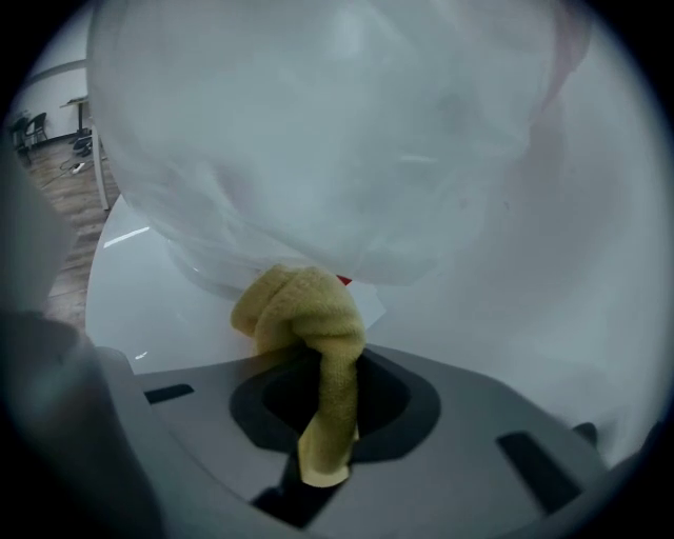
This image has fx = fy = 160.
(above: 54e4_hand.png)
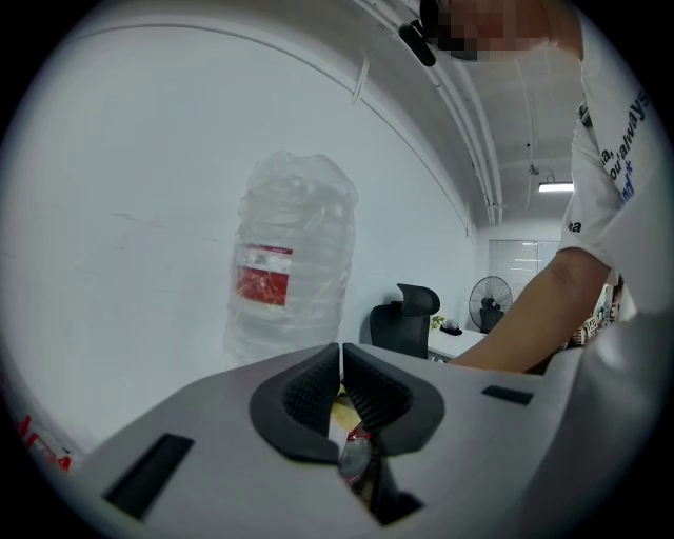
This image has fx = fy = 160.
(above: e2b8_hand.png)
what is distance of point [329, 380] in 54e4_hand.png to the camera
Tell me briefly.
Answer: The camera is separated from point [329, 380] in 54e4_hand.png by 8.5cm.
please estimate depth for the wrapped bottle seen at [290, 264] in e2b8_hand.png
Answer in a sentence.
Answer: Measured from the camera, the wrapped bottle seen at [290, 264] in e2b8_hand.png is 24.6cm away.
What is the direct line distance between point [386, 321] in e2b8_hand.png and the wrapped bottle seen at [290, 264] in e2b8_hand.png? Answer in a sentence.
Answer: The distance from point [386, 321] in e2b8_hand.png to the wrapped bottle seen at [290, 264] in e2b8_hand.png is 58.2cm.
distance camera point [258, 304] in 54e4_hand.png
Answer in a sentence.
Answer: Judging by eye, point [258, 304] in 54e4_hand.png is 9.6cm from the camera.
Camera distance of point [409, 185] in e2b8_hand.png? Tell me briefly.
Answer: Point [409, 185] in e2b8_hand.png lies at roughly 92.1cm from the camera.
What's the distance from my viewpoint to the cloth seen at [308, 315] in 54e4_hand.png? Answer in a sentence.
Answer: The cloth seen at [308, 315] in 54e4_hand.png is at a depth of 8.8cm.
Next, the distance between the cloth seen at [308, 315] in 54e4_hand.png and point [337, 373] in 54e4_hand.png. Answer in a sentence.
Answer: The straight-line distance between the cloth seen at [308, 315] in 54e4_hand.png and point [337, 373] in 54e4_hand.png is 4.0cm.
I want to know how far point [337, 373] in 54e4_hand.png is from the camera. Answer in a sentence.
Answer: From where the picture was taken, point [337, 373] in 54e4_hand.png is about 8.5cm away.
